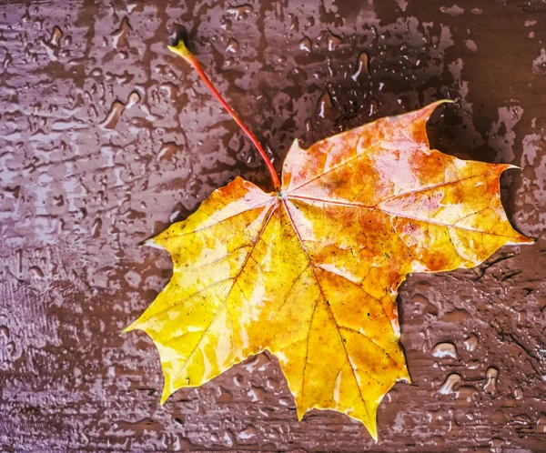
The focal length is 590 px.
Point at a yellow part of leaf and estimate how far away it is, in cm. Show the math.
Location: (322, 262)
Edges: (161, 360), (508, 166)
Apparent size = √((508 − 161)² + (360 − 166)²) = 398 px
Real size ≈ 11.1 cm
Depth = focal length × real size / apparent size = 590 × 11.1 / 398 = 16.5 cm
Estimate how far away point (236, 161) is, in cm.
18.4
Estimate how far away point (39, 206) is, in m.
0.189
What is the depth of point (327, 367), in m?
0.165
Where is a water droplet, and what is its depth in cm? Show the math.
Location: (119, 110)
Edges: (103, 126), (137, 93)
Apparent size = √((137 − 103)² + (126 − 93)²) = 47 px
Real size ≈ 1.5 cm
Depth = focal length × real size / apparent size = 590 × 1.5 / 47 = 18.8 cm
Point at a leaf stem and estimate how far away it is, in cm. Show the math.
Location: (209, 85)
Edges: (178, 42), (278, 189)
Apparent size = √((278 − 178)² + (189 − 42)²) = 178 px
Real size ≈ 4.9 cm
Depth = focal length × real size / apparent size = 590 × 4.9 / 178 = 16.2 cm
